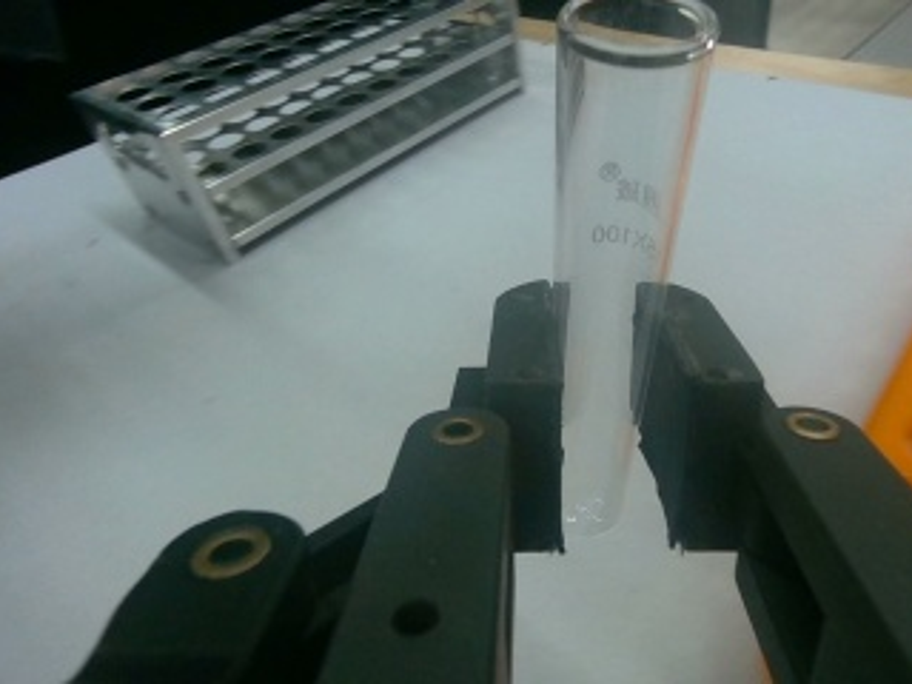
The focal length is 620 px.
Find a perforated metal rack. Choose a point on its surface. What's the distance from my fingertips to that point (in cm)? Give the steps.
Where the fingertips would meet: at (600, 377), depth ≈ 11.2 cm
Perforated metal rack: at (243, 126), depth ≈ 31.6 cm
Ahead = object depth - fingertip depth = 31.6 - 11.2 = 20.4 cm
Right of the fingertips ≈ -16.7 cm
Down from the fingertips ≈ -11.7 cm
Straight-line distance = √(ahead² + right² + down²) = √(20.4² + (-16.7)² + (-11.7)²) = 28.8 cm
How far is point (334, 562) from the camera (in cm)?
6.7
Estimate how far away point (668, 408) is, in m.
0.084
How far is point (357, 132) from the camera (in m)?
0.361
